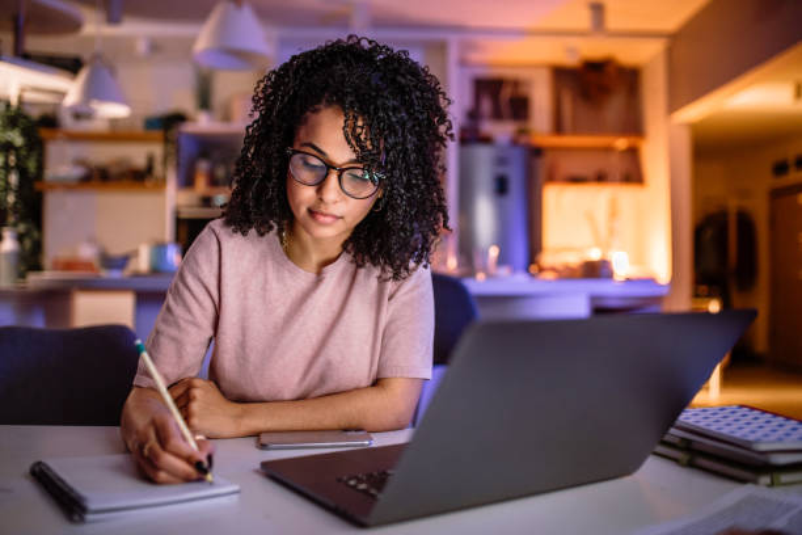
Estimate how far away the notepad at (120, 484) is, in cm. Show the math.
Endpoints: (52, 497), (236, 484)
Actual span ~ 19.3 cm
Apparent span = sqrt((236 - 52)**2 + (497 - 484)**2) = 184 px
Focal length ~ 650 px
Distance = focal length * actual span / apparent span = 650 * 19.3 / 184 = 68.2 cm
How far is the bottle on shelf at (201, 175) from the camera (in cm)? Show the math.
Endpoints: (203, 158), (201, 193)
Actual span ~ 29.4 cm
Apparent span = sqrt((203 - 201)**2 + (193 - 158)**2) = 35 px
Distance = focal length * actual span / apparent span = 650 * 29.4 / 35 = 546.0 cm
